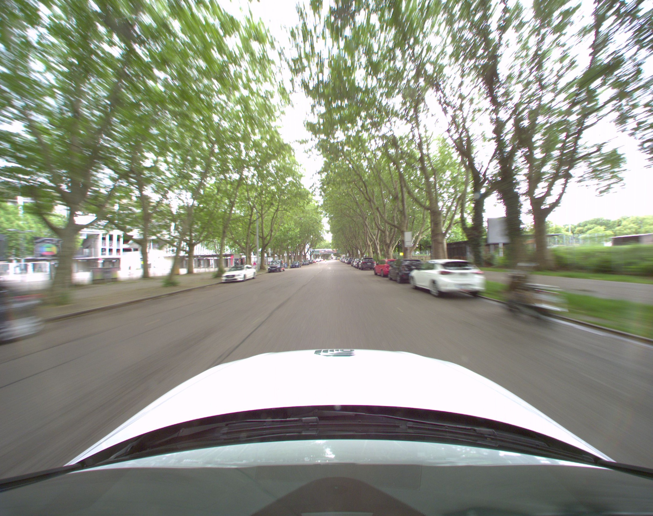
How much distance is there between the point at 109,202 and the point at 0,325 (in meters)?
17.6

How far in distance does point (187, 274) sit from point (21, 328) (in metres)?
27.2

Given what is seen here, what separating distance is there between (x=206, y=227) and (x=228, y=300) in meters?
27.7

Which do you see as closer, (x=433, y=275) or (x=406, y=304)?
(x=406, y=304)

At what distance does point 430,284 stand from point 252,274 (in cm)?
1715

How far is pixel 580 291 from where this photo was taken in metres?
8.24

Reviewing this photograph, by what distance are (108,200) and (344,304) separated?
21.3 meters

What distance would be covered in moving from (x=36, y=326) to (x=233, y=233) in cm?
4688

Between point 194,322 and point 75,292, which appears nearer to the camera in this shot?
point 194,322

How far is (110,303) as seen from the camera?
10711 millimetres

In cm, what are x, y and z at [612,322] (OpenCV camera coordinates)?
(597, 139, 519)

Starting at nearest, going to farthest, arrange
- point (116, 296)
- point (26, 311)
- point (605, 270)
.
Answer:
point (26, 311), point (116, 296), point (605, 270)

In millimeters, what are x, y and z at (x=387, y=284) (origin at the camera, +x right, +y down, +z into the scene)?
(3150, 1553, 13673)

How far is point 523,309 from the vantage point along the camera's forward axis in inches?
216

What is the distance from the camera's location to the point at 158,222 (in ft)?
113

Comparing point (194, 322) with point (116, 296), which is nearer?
point (194, 322)

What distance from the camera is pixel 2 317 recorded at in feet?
17.7

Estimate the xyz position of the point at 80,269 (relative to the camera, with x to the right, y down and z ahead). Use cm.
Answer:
(-5780, 288, 5638)

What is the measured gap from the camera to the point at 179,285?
17542mm

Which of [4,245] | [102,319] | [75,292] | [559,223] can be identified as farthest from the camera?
[559,223]

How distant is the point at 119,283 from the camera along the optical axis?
20.4 meters

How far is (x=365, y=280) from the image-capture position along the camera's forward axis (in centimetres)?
1675

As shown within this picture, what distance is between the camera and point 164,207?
119ft
